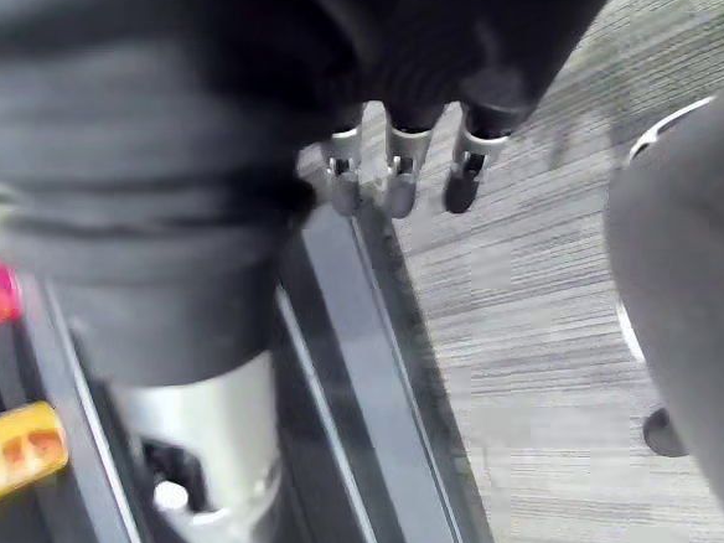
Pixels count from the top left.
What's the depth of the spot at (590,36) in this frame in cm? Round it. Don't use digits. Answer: Fifty-three centimetres
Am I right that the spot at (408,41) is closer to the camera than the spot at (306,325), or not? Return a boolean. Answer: True
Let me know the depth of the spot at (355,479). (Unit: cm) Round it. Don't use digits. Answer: Sixty-seven centimetres
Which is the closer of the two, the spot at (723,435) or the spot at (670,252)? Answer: The spot at (723,435)
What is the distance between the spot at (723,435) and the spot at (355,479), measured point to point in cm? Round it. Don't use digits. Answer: Sixty-five centimetres
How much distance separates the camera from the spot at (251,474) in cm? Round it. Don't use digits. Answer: Eleven centimetres
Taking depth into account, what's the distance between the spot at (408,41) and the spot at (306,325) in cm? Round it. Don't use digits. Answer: Sixty-five centimetres
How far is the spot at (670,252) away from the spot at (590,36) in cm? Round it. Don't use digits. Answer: Fifty-two centimetres
